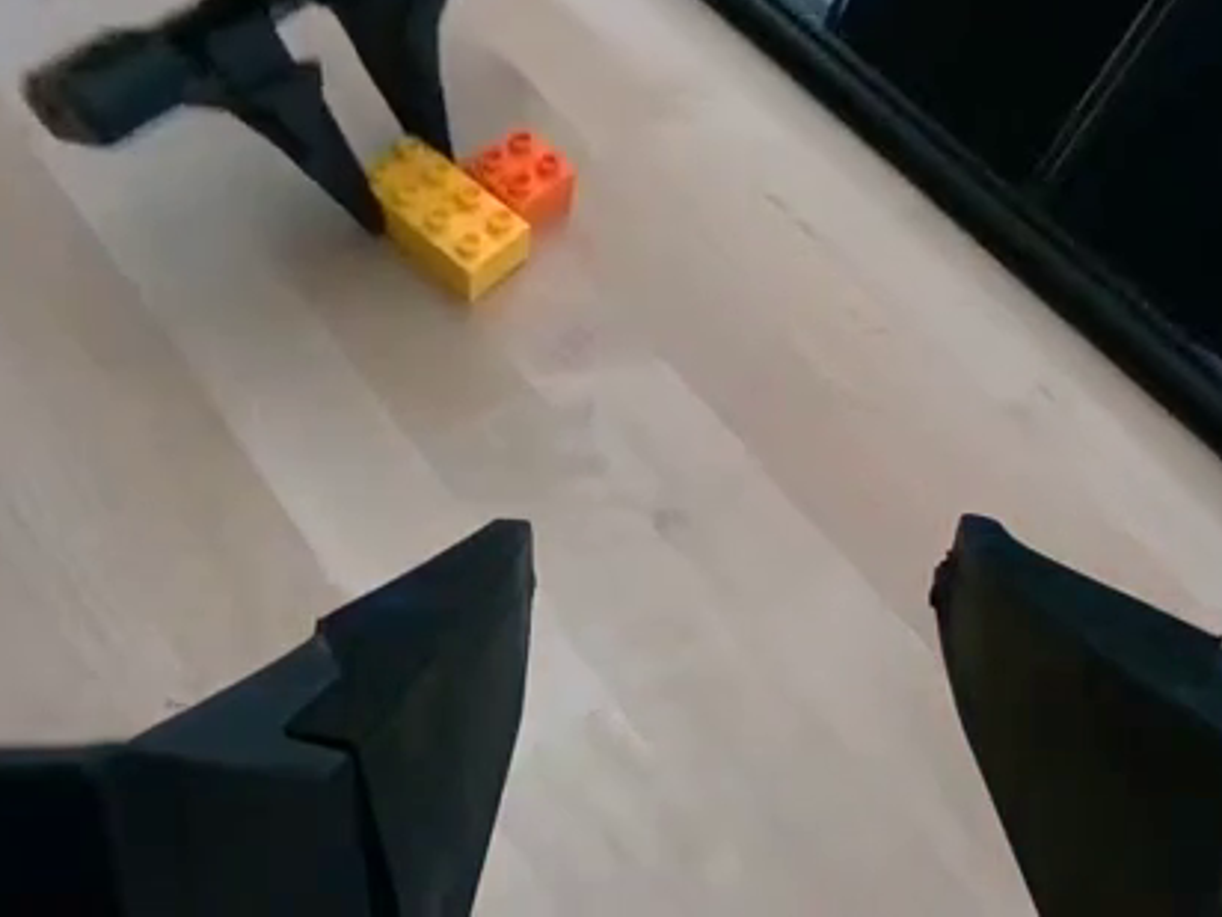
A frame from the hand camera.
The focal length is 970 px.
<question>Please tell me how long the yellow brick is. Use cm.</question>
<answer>6.6</answer>
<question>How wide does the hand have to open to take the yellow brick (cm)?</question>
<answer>3.7</answer>
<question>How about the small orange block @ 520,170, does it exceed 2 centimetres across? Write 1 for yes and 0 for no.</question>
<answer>1</answer>
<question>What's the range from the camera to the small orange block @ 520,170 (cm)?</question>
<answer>37.3</answer>
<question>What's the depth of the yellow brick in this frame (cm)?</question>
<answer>35.5</answer>
